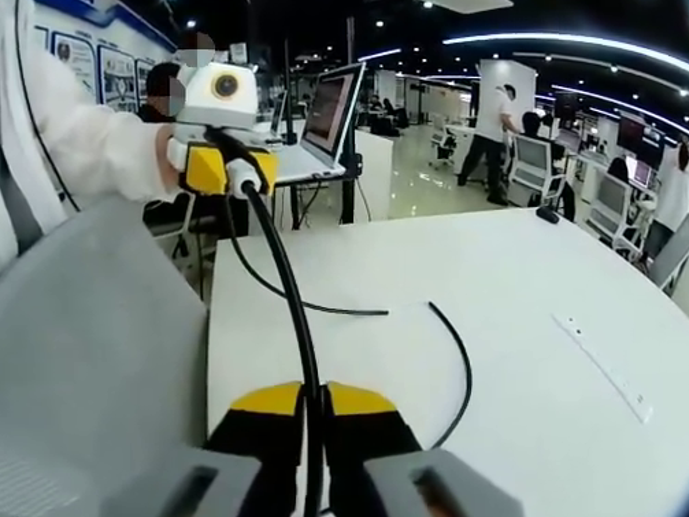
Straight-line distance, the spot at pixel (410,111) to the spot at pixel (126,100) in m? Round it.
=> about 4.9 meters
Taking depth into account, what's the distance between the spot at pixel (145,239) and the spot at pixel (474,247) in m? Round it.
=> about 0.7 meters
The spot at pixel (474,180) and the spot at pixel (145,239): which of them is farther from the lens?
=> the spot at pixel (474,180)
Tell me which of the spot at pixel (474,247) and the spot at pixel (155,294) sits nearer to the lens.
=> the spot at pixel (155,294)
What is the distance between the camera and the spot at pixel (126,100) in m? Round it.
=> about 1.9 meters
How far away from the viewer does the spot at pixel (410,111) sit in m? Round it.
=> about 5.1 meters
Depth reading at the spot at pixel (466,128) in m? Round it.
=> about 3.5 meters
